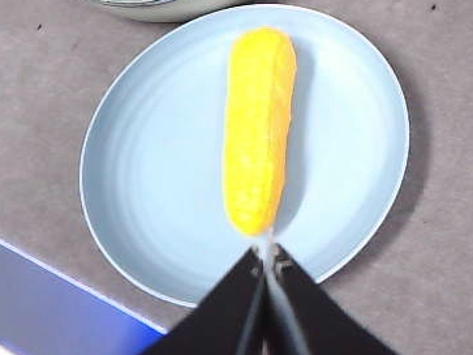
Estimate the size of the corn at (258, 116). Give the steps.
Actual size ≈ 13.0 cm
Edges: (251, 234), (264, 27)
Apparent size = √((264 − 251)² + (234 − 27)²) = 207 px
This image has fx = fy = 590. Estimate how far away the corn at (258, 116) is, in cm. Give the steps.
Depth = focal length × actual size / apparent size = 590 × 13.0 / 207 = 37.1 cm
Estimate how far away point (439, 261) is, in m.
0.316
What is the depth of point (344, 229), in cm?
32.9
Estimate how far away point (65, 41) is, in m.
0.459
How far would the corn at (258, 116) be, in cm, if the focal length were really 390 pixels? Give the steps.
Depth = focal length × actual size / apparent size = 390 × 13.0 / 207 = 24.5 cm
